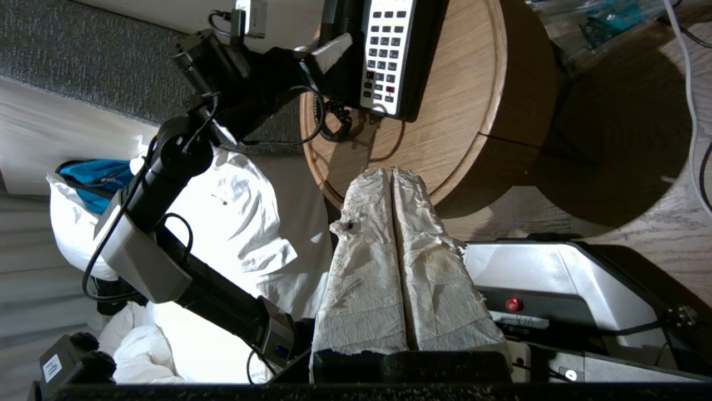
[INFO] the spot at pixel (76, 173) depth: 106.5 centimetres.
[INFO] more distant of the spot at pixel (477, 109) / the spot at pixel (580, 118): The spot at pixel (580, 118).
[INFO] the spot at pixel (607, 316) to the spot at pixel (705, 299) straight line: 25.2 centimetres.
[INFO] the spot at pixel (616, 176) depth estimate: 78.8 centimetres.
[INFO] the spot at pixel (627, 338) distance to camera: 58.8 centimetres.
[INFO] sensor-to-spot at pixel (705, 299) distance: 68.0 centimetres.
